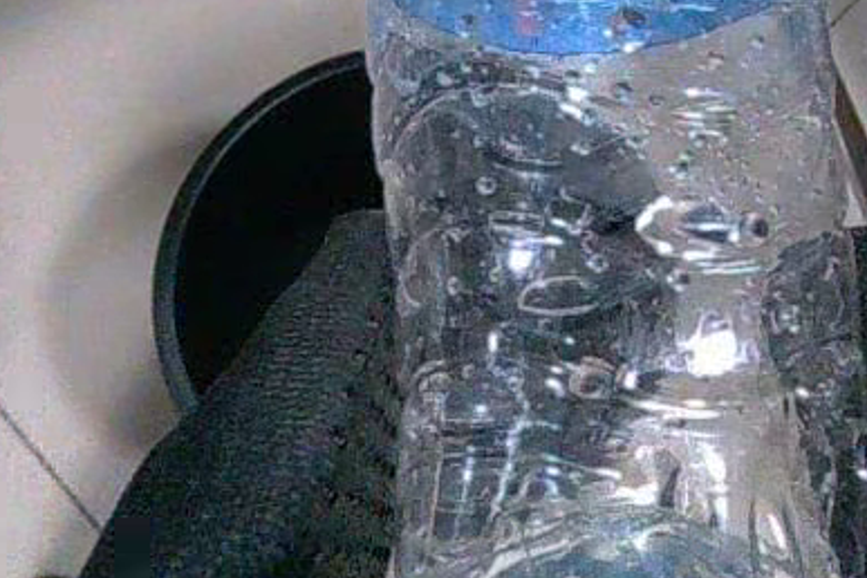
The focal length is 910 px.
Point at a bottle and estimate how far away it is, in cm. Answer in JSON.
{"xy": [637, 435], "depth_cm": 7.8}
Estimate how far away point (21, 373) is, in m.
0.610
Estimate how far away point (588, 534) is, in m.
0.078
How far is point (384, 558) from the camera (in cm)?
8.0
